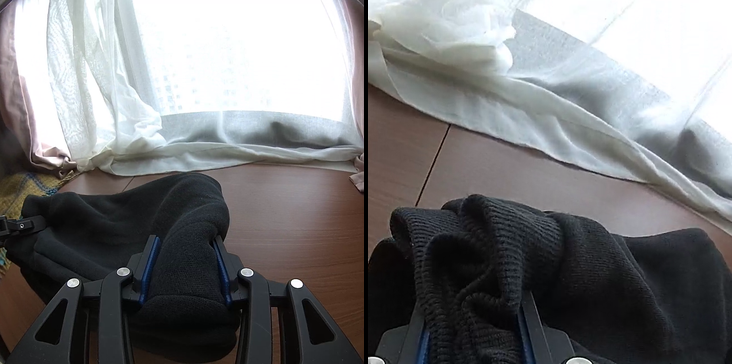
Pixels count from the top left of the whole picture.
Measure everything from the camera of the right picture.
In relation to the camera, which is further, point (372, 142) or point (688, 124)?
point (688, 124)

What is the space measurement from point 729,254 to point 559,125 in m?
0.374

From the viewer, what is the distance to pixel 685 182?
567 millimetres

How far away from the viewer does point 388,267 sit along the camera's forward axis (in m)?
0.125

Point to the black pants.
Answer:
(623, 291)

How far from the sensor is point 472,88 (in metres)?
0.443

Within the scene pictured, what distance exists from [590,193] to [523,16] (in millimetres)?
259

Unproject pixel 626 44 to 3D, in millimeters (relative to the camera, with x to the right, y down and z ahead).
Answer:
(115, -196, 472)

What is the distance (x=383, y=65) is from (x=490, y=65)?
132mm

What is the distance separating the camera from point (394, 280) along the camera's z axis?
4.93 inches

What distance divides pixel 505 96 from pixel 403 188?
224mm

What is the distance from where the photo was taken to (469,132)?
396mm

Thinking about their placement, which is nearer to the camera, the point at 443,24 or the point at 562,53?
the point at 443,24

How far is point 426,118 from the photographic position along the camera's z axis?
0.373 meters

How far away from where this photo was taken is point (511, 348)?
9.2 centimetres

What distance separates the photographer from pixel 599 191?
45.3cm

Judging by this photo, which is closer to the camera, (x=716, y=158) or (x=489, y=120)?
(x=489, y=120)

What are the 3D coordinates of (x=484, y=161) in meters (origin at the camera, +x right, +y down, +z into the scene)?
(-0.070, -0.022, 0.374)
